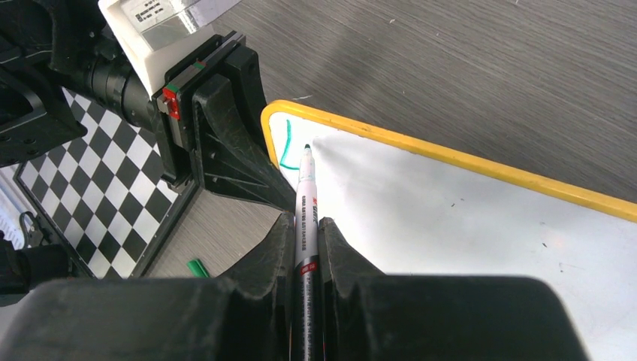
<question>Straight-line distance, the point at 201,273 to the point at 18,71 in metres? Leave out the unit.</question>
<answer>0.289</answer>
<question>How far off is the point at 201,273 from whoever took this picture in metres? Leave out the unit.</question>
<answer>0.415</answer>
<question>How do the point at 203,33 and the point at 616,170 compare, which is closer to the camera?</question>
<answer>point at 203,33</answer>
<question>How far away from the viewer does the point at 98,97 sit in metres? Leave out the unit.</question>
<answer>0.215</answer>
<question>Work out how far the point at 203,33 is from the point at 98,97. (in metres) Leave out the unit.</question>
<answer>0.088</answer>
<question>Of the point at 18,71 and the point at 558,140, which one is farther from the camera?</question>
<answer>point at 558,140</answer>
